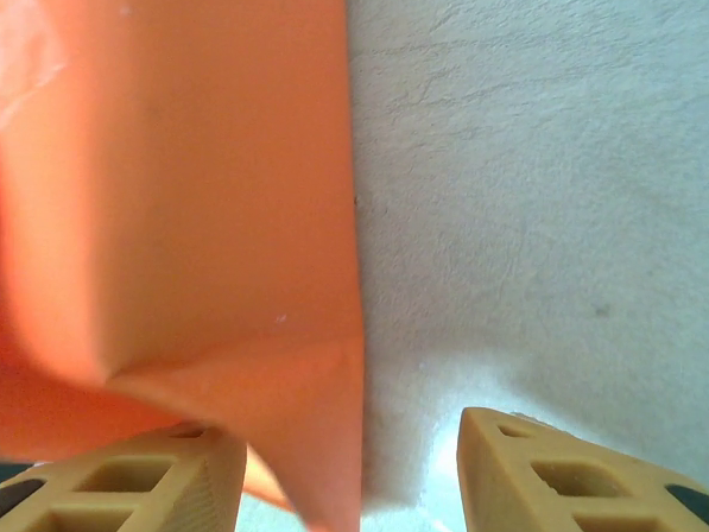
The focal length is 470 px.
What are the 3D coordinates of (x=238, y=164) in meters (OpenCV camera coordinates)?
(-0.024, -0.021, 0.097)

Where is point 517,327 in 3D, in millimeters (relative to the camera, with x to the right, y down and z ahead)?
(36, 13, 103)

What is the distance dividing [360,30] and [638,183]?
2.77 inches

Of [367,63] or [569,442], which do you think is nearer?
[569,442]

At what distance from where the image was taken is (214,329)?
92mm

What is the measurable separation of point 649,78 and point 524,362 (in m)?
0.061

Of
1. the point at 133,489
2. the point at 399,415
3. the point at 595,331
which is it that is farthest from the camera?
the point at 399,415

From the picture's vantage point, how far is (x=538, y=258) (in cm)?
9.9

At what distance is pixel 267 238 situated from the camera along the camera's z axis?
0.099 m

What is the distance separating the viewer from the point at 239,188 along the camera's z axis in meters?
0.097

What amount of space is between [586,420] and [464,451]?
0.029 meters

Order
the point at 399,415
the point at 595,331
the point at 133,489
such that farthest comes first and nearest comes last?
the point at 399,415 > the point at 595,331 > the point at 133,489

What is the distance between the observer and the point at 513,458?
0.235ft

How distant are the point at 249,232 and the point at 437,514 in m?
0.085

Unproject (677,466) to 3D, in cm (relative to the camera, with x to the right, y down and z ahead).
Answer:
(6.3, 3.9, 9.1)

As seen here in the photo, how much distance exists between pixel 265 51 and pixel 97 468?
84 mm

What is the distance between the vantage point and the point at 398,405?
12.1cm

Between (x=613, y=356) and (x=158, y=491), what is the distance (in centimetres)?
8.6

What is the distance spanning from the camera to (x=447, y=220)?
107 mm

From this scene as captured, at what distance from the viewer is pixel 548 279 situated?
0.323 feet

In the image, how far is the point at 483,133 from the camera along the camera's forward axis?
0.101 meters

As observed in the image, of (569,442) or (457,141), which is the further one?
(457,141)
